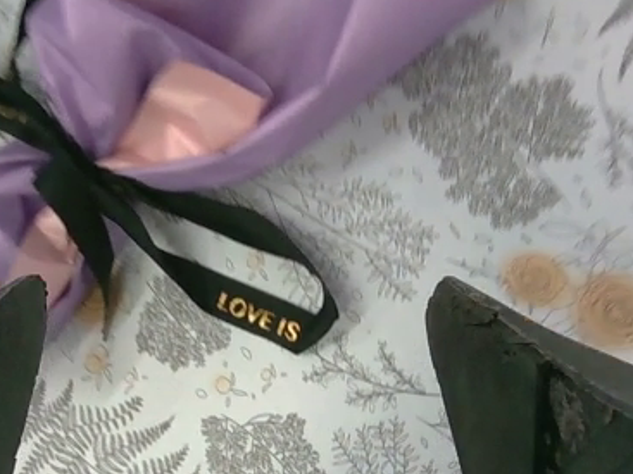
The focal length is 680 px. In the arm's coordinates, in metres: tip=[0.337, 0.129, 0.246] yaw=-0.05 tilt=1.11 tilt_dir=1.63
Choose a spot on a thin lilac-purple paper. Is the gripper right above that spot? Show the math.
Thin lilac-purple paper: at (309, 26)
Spot straight below the gripper: (328, 334)
Offset right in the picture ≈ 0.000 m
Offset up in the picture ≈ 0.151 m
Picture right, in the arm's axes = (cos(yaw), sin(yaw)) = (cos(-0.05), sin(-0.05)) = (0.999, -0.050)
Picture up, in the arm's axes = (-sin(yaw), cos(yaw)) = (0.050, 0.999)
Move = offset right · picture right + offset up · picture up = 0.000 · (0.999, -0.050) + 0.151 · (0.050, 0.999) = (0.008, 0.151) m
Target = tip + move = (0.337, 0.129) + (0.008, 0.151) = (0.345, 0.280) m
Distance to move = √(0.008² + 0.151²) = 0.151 m
Lined up (within 0.02 m)? 0.151 ≥ 0.02, so no
